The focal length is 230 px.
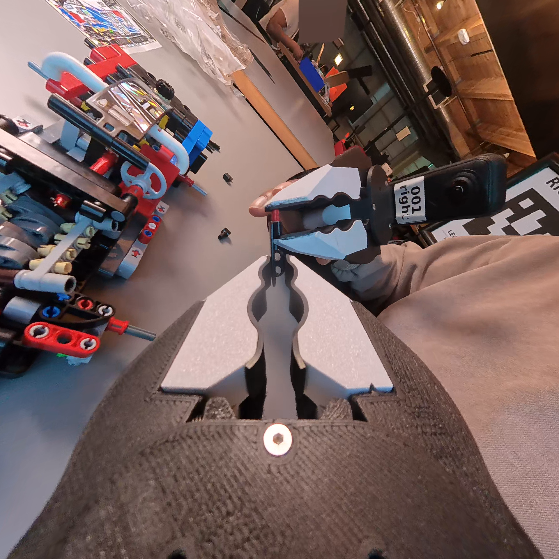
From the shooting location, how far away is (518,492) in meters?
0.139

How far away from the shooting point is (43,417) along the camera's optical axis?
0.097 m

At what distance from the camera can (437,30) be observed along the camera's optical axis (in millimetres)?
4498

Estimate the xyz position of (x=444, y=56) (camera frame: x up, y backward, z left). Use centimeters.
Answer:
(439.0, -460.8, -323.5)

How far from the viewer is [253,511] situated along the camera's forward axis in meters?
0.041

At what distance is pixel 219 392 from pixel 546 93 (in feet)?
16.183

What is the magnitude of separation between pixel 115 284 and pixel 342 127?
5337mm

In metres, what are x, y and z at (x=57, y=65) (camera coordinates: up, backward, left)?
(0.109, -0.119, 0.113)

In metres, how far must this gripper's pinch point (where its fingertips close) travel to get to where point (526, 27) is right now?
4.749

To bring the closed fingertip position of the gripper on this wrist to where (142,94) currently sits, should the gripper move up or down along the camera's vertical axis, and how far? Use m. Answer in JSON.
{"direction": "up", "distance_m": 0.096}

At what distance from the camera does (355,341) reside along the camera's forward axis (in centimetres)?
7.8

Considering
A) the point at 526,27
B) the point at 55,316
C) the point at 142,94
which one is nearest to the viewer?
the point at 55,316

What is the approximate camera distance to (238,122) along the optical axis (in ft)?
1.433

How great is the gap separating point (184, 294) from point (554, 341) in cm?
29.4

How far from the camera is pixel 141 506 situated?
4.1cm

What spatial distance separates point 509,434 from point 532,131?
500.1 cm

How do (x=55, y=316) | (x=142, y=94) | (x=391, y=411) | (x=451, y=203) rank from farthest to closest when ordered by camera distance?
(x=451, y=203) → (x=142, y=94) → (x=55, y=316) → (x=391, y=411)

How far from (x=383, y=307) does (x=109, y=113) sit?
42.0 centimetres

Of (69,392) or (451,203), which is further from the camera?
(451,203)

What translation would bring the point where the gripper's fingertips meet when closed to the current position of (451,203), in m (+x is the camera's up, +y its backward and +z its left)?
(0.047, -0.037, -0.139)

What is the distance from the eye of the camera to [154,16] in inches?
13.04

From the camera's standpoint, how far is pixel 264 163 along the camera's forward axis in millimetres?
431

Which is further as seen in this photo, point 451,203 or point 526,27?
point 526,27

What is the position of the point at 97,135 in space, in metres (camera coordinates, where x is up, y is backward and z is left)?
(0.067, -0.109, 0.084)

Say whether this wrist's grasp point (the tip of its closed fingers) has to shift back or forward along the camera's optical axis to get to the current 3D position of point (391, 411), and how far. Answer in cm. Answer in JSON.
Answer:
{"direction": "back", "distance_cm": 9.3}

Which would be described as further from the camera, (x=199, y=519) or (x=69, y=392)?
(x=69, y=392)

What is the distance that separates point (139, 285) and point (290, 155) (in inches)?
21.70
